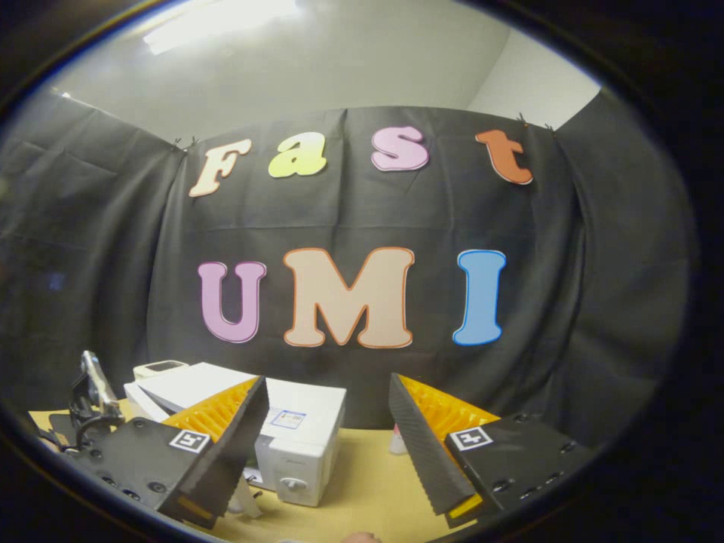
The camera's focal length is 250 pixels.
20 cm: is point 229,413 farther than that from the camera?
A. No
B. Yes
A. No
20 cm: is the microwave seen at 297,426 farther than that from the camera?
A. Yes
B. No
A. Yes
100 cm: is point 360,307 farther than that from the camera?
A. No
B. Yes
A. No
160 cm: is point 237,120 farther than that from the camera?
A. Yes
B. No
B. No
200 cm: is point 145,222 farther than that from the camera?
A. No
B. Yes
A. No
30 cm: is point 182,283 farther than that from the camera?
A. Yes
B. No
A. Yes
